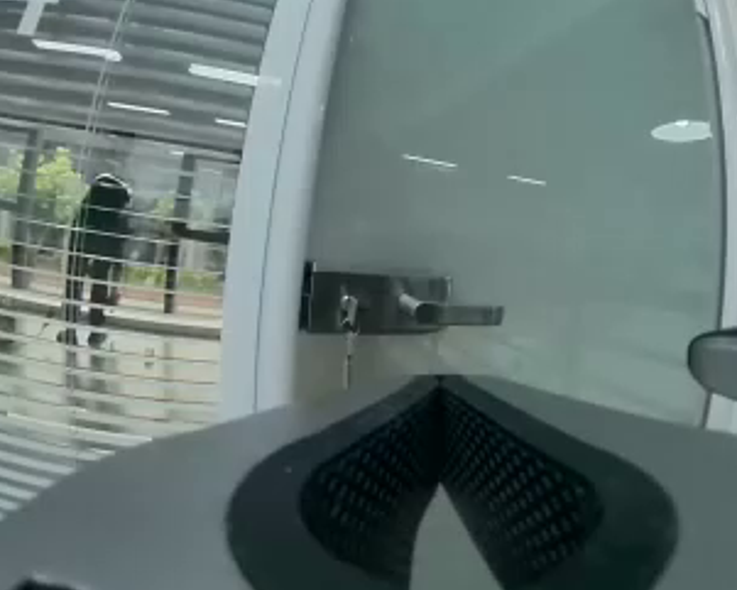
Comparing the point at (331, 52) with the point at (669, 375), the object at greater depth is the point at (669, 375).
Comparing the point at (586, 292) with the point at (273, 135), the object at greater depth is the point at (586, 292).
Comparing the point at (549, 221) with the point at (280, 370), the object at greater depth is the point at (549, 221).
